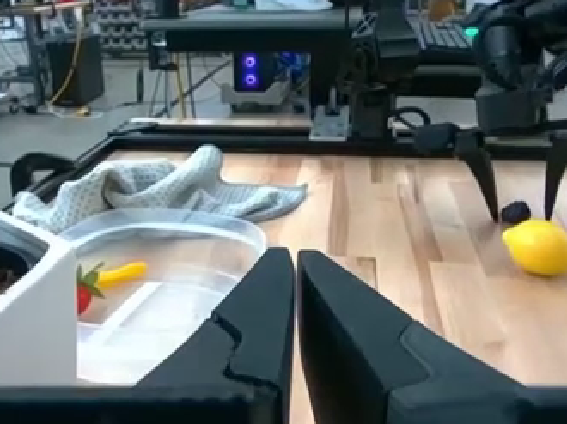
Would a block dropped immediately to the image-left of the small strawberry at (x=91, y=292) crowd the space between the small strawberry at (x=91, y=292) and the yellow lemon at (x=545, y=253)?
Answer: no
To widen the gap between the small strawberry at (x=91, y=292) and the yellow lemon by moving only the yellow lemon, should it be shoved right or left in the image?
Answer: right
